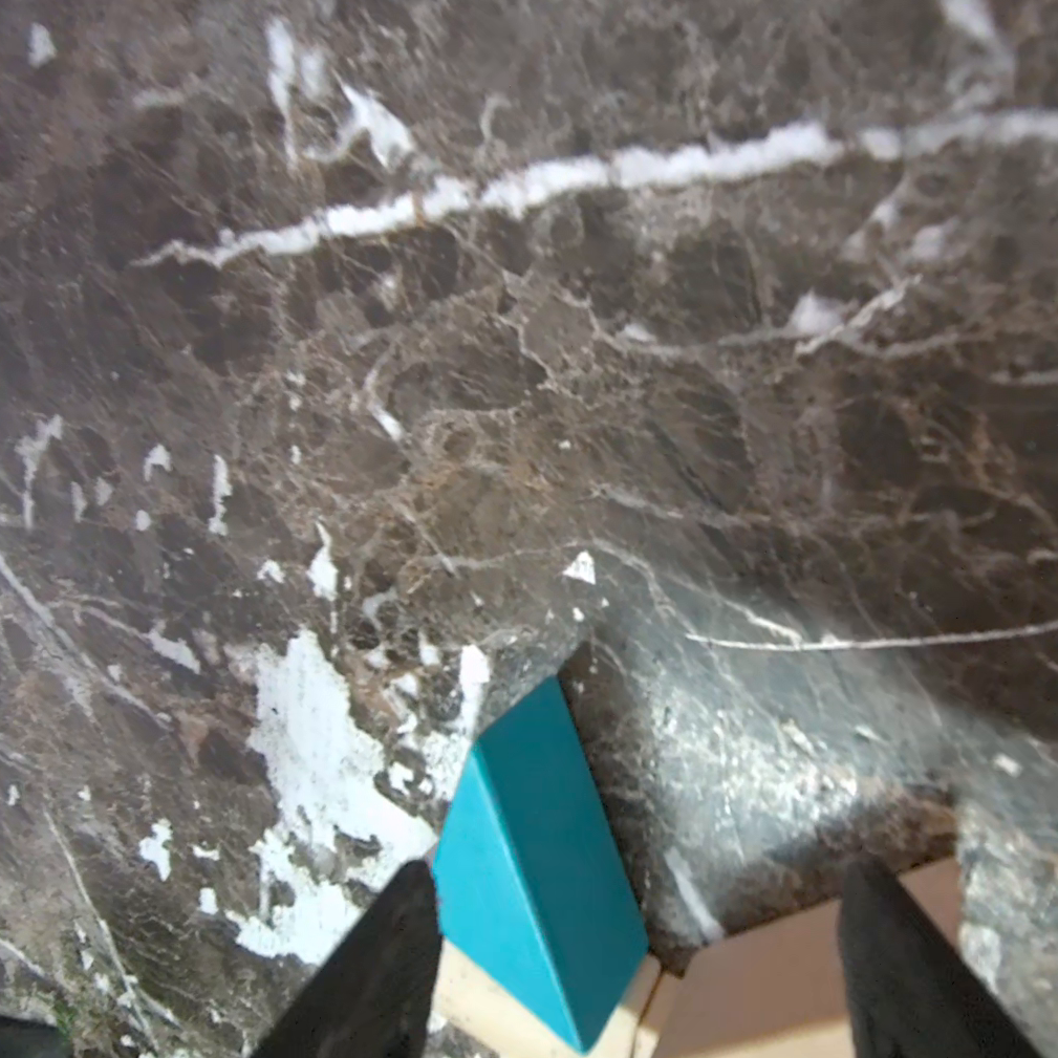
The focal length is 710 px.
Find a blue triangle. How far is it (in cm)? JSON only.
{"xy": [541, 911], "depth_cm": 12.6}
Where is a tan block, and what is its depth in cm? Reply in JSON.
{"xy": [758, 1030], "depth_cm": 11.4}
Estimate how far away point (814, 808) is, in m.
0.132
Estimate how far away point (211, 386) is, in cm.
17.7
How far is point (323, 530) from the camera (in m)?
0.170
